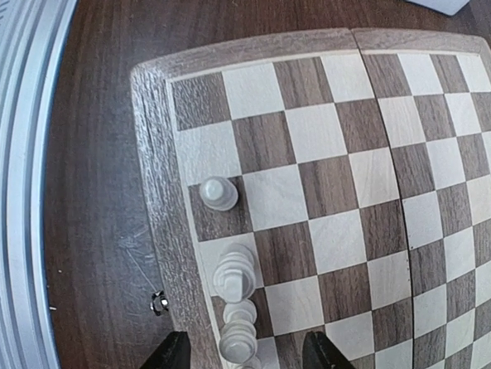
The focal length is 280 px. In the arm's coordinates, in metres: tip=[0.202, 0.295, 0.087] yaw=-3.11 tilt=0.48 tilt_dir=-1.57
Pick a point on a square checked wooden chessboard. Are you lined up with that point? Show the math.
Square checked wooden chessboard: at (338, 177)
Where the gripper would land: (245, 332)
Offset right in the image ≈ 0.052 m
Offset up in the image ≈ 0.067 m
Image right, in the arm's axes = (cos(yaw), sin(yaw)) = (cos(-3.11), sin(-3.11)) = (-1.000, -0.032)
Image up, in the arm's axes = (-sin(yaw), cos(yaw)) = (0.032, -1.000)
Move = offset right × image right + offset up × image up = 0.052 × (-1.000, -0.032) + 0.067 × (0.032, -1.000) = (-0.050, -0.069) m
New position = tip + move = (0.202, 0.295) + (-0.050, -0.069) = (0.152, 0.226) m
Length of the move = √((-0.050)² + (-0.069)²) = 0.085 m
Lined up (within 0.02 m)? 0.085 ≥ 0.02, so no
